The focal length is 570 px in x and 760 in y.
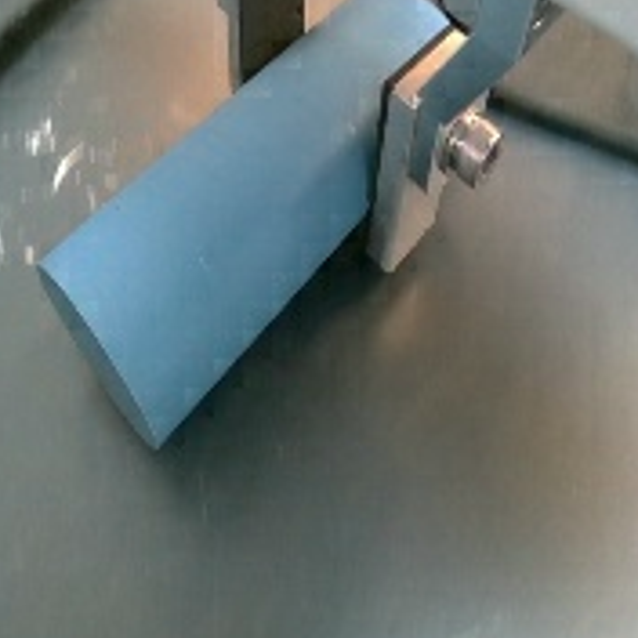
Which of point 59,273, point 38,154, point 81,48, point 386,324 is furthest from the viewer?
point 81,48

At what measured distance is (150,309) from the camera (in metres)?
0.11

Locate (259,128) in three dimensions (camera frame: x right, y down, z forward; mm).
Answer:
(-14, -32, 126)

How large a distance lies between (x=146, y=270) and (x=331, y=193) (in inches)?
1.76

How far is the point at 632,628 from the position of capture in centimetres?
11.2

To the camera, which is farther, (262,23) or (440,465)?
(262,23)

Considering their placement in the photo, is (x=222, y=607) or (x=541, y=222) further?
(x=541, y=222)

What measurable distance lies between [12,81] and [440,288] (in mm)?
148

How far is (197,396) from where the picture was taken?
122 mm

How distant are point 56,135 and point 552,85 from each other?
0.500ft

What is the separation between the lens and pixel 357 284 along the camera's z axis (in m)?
0.15

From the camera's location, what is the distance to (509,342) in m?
0.14

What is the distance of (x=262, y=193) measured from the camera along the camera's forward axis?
12.1 cm

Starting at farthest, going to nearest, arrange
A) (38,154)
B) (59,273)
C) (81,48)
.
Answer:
(81,48) > (38,154) > (59,273)

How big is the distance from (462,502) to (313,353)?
4.1 centimetres

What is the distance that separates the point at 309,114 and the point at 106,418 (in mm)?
70

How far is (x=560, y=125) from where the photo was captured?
0.550 feet

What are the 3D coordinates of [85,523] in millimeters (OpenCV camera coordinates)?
(-49, 32, 118)

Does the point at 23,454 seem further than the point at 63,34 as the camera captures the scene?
No

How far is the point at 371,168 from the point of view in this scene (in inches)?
5.40

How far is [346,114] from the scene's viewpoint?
0.13 metres

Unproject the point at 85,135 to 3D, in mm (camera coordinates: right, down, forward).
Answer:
(-72, -43, 170)

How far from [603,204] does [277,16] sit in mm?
98
